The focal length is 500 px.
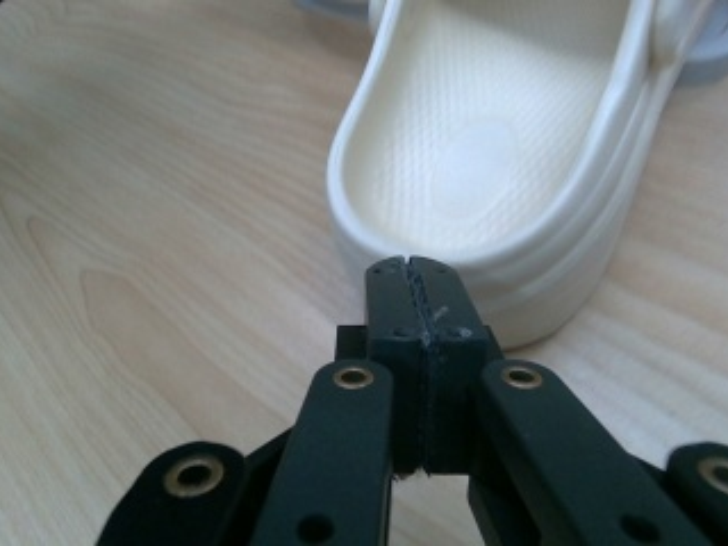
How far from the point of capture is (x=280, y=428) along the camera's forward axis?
15.9cm

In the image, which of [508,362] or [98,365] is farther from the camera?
[98,365]

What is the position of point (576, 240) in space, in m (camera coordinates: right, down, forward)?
(0.052, -0.008, 0.120)

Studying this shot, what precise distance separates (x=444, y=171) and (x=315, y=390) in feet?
0.37

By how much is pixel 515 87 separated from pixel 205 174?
0.14m

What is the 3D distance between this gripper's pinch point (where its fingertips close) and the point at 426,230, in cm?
4.3

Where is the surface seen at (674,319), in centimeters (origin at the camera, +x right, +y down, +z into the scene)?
(9.3, 1.4, 14.7)

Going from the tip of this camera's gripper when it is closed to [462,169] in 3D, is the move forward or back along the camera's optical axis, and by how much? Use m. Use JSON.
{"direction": "forward", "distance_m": 0.052}

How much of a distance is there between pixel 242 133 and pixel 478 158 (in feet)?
0.42

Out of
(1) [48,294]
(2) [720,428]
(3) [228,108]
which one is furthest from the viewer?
(3) [228,108]

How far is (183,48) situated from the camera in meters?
0.30

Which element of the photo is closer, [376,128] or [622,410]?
[622,410]

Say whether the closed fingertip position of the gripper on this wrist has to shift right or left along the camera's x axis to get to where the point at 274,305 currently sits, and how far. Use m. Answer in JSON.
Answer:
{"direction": "left", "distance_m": 0.043}

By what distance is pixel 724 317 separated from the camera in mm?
144

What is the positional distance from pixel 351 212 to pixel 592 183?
0.06 m

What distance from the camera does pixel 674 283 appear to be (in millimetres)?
153

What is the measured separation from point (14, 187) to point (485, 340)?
28.4 centimetres

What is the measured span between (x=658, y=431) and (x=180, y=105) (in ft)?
0.85

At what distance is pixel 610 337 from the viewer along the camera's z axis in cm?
14.9

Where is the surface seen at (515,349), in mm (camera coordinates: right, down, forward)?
(46, 23, 151)

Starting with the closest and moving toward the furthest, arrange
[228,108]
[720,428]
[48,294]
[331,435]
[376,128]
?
[331,435], [720,428], [376,128], [48,294], [228,108]

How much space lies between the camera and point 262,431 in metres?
0.16

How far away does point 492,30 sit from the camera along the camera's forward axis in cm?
18.1

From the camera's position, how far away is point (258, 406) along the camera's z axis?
0.542 ft

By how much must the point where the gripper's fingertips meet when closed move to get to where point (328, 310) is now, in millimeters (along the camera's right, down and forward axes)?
(-22, 7, 66)

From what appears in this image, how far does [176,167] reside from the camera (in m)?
0.24
